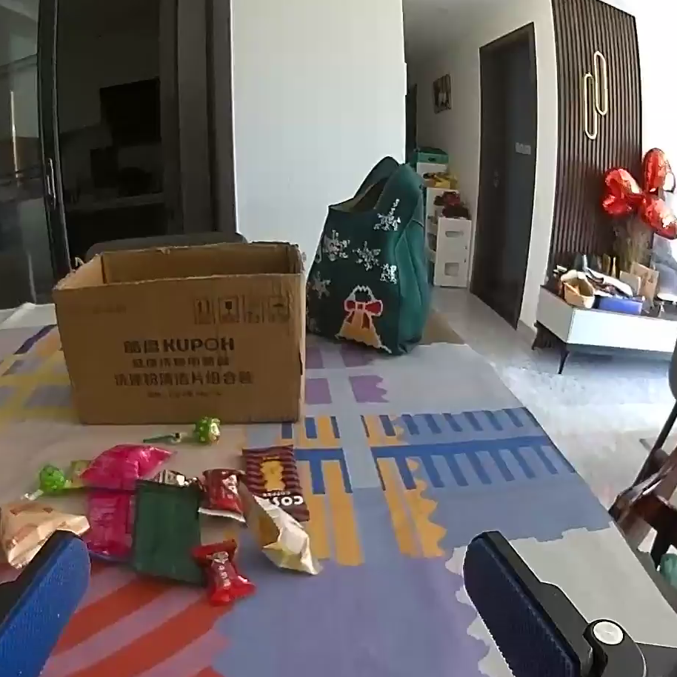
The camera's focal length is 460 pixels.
What's the camera depth reading for the small red candy seen at [227, 584]? I need it in centimetres. It's 26.8 centimetres away.
Find the distance between the cardboard box seen at [186, 333] and the camera. I need it in centimetres. 39.9 centimetres or so.
How far should the jaws open to grab the dark green packet seen at [165, 510]? I need it in centimetres. Something like 4.7 centimetres.
What's the straight distance from the green bag seen at [367, 280] over to the cardboard box seen at [186, 333]? I need it in centimetres. roughly 26.3 centimetres
Which one is more distant from the lens: the green bag seen at [367, 280] or the dark green packet seen at [165, 510]? Farther: the green bag
